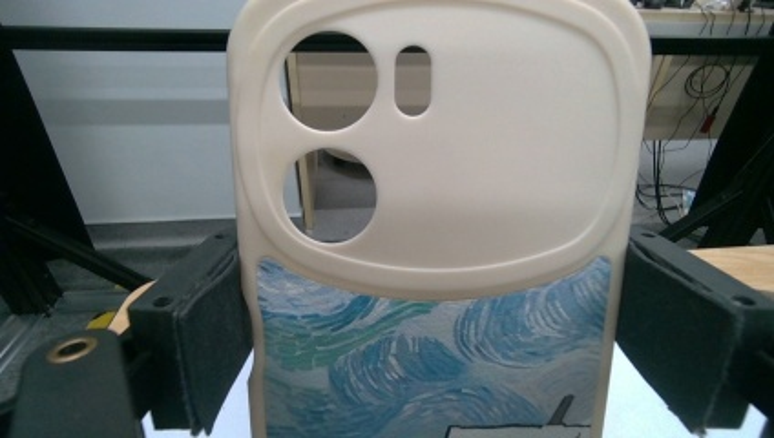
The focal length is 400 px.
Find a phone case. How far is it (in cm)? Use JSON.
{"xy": [429, 227], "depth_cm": 7.5}
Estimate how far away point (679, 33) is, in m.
1.216
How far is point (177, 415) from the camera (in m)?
0.065
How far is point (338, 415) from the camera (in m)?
0.081
